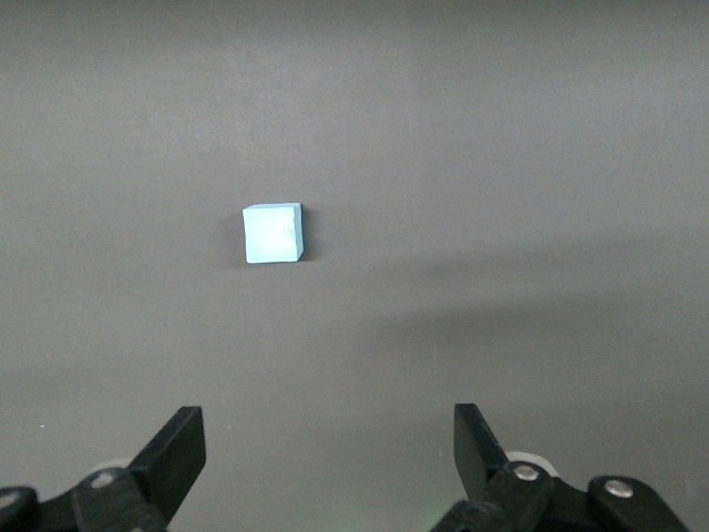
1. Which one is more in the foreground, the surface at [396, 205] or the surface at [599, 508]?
surface at [599, 508]
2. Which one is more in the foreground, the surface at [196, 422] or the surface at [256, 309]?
surface at [196, 422]
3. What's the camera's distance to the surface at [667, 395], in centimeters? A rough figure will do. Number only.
59
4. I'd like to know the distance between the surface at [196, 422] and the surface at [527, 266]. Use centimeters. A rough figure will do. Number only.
49
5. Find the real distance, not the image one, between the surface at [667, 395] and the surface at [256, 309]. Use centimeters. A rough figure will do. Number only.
58
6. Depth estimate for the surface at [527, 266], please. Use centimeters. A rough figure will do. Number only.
55
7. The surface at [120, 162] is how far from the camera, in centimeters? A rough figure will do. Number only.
53
